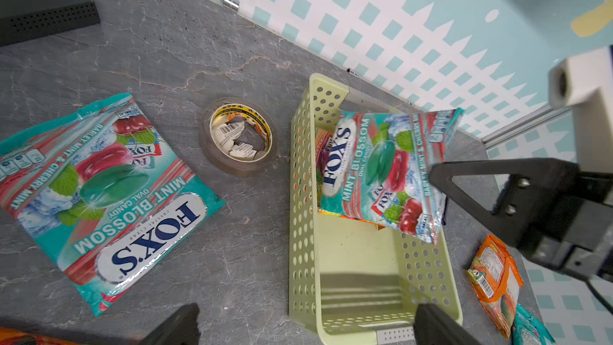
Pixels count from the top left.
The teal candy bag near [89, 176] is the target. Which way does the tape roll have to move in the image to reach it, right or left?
left
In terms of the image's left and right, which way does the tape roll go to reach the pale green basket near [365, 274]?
right
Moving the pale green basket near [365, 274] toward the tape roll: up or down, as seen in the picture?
up
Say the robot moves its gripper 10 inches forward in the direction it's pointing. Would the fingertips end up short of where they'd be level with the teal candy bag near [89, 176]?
no
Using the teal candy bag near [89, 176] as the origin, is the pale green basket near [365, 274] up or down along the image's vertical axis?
down
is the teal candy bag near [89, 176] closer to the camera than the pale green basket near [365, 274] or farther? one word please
closer
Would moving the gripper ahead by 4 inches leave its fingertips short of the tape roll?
yes
